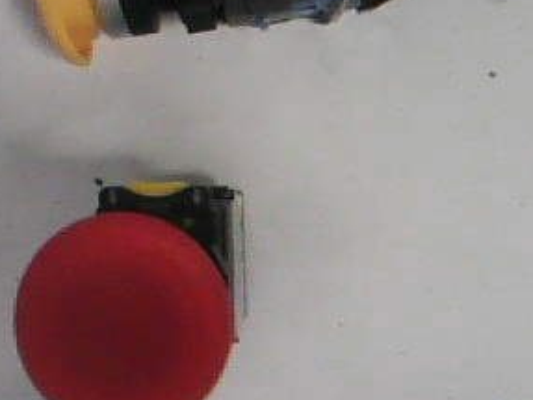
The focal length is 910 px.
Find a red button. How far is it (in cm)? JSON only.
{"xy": [125, 307], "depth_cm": 15.4}
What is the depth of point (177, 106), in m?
0.224
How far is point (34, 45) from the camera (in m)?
0.225
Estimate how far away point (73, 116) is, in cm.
22.7
